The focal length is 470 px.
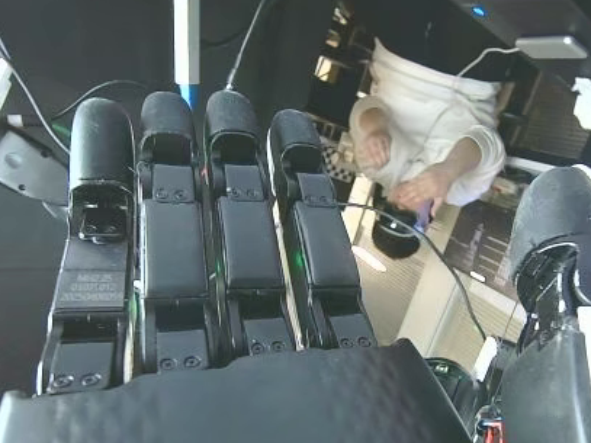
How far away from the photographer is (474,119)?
1.437 metres

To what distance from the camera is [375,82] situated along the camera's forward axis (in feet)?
4.987

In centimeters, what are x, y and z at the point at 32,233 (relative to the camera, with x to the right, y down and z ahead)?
(-36.0, 1.8, 68.1)

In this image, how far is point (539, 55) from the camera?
0.954 meters

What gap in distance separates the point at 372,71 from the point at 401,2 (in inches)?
9.88

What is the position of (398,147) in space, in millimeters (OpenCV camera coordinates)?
(333, -237, 1513)

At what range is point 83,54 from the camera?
66.5 cm

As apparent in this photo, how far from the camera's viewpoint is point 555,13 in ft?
2.735

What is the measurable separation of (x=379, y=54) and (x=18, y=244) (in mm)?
1165

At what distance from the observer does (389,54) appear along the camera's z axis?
1456mm

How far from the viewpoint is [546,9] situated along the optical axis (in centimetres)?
83.7

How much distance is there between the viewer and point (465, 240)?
204.5cm

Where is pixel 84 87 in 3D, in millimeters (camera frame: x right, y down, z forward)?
(-280, -177, 683)

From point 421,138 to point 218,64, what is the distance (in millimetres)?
847

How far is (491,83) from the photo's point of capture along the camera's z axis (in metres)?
1.421

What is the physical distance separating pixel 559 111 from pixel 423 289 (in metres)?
1.008
